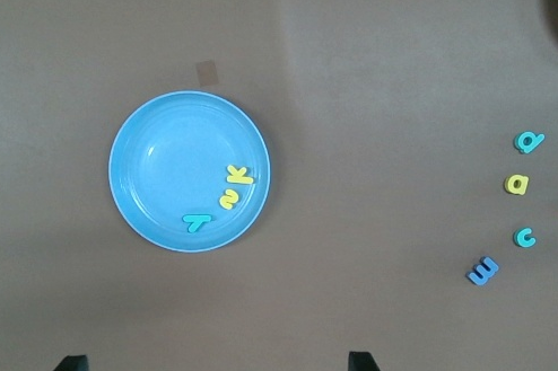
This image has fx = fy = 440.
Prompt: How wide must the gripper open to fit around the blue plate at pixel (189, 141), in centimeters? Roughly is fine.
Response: 20cm

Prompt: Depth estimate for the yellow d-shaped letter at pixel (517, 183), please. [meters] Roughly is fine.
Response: 0.56m

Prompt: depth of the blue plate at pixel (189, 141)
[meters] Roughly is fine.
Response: 0.55m

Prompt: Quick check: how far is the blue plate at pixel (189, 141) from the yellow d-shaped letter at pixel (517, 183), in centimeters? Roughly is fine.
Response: 42cm

